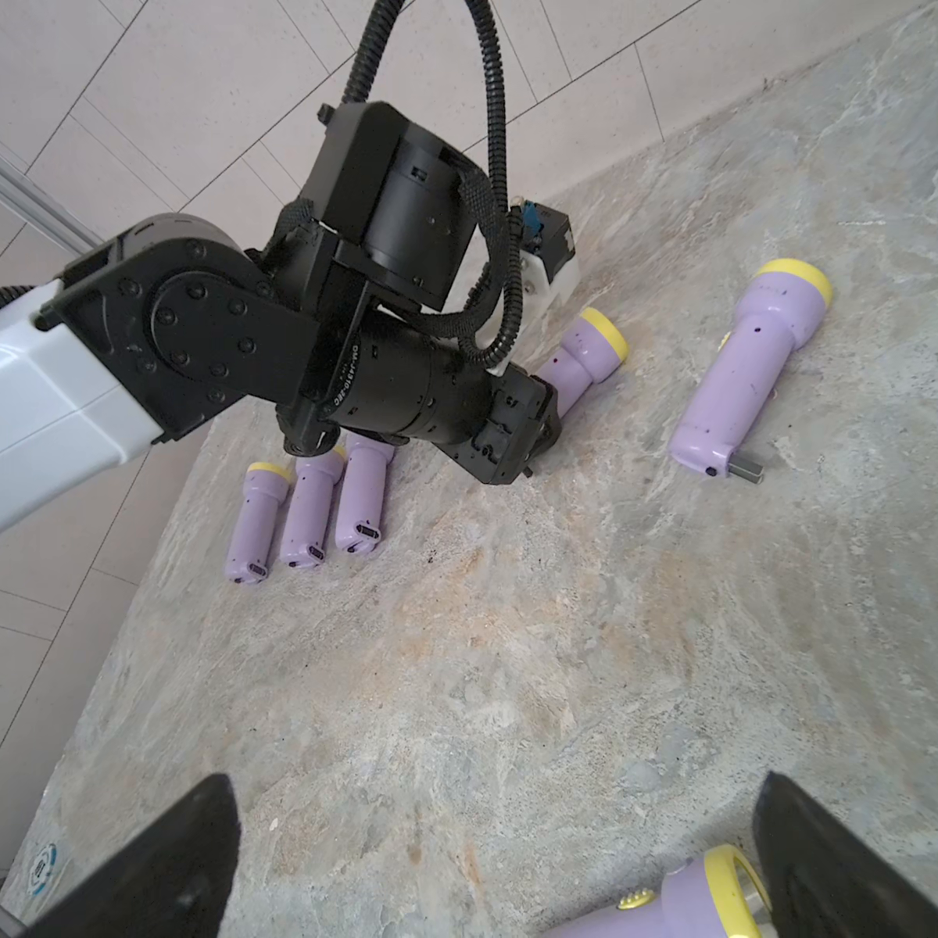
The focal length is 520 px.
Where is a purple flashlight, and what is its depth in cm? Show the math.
Position in the image: (789, 295)
Edges: (709, 475), (796, 260)
Span in the image = √((796 - 709)² + (475 - 260)²) = 232 px
True span ≈ 12.5 cm
Distance = focal length × true span / span in the image = 520 × 12.5 / 232 = 28.0 cm
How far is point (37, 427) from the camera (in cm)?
18.6
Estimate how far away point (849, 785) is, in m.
0.22
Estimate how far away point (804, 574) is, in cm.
26.7
